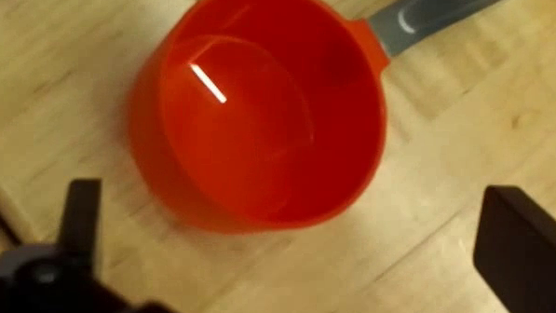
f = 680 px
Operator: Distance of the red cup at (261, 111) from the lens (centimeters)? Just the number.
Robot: 20
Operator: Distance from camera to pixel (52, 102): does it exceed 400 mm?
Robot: Nope.
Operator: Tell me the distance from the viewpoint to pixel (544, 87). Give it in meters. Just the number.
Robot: 0.23
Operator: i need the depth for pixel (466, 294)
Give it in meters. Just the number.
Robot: 0.22
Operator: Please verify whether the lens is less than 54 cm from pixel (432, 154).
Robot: Yep.
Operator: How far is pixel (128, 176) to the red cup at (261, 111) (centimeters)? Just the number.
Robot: 4
